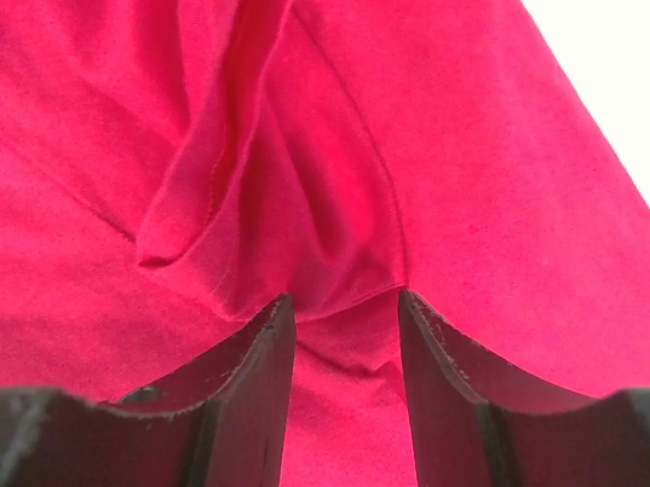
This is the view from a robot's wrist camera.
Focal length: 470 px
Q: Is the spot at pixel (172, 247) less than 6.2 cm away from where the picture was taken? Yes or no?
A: No.
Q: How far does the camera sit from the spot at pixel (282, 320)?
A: Depth: 0.123 m.
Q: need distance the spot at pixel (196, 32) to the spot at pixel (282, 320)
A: They're about 0.092 m apart.
